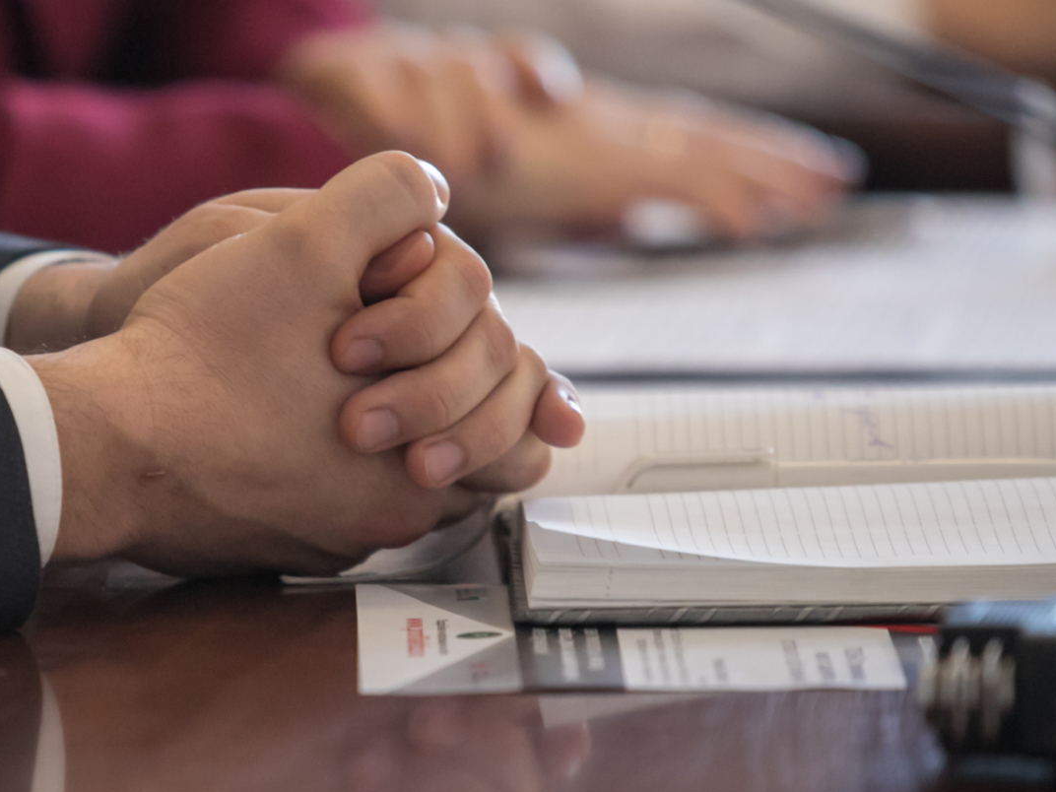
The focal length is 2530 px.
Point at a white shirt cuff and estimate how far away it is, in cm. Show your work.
Location: (33, 438)
Edge pixels: (6, 350), (51, 561)
Span in pixels = √((51 - 6)² + (561 - 350)²) = 216 px
Physical span ≈ 5.8 cm
Depth = focal length × physical span / span in pixels = 2530 × 5.8 / 216 = 67.9 cm
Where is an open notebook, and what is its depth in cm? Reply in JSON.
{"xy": [894, 504], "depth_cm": 70.7}
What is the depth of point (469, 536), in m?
0.771
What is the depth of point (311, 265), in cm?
70.7
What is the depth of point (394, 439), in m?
0.714
